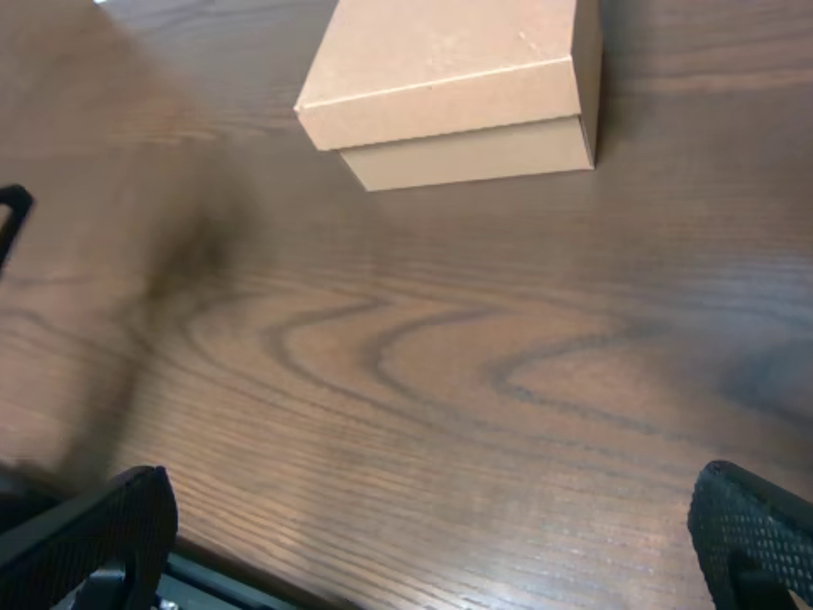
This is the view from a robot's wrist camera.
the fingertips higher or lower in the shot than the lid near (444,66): Lower.
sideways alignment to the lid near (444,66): Right by 0.9 cm.
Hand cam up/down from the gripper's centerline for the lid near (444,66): Up.
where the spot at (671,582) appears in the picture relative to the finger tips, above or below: Below.
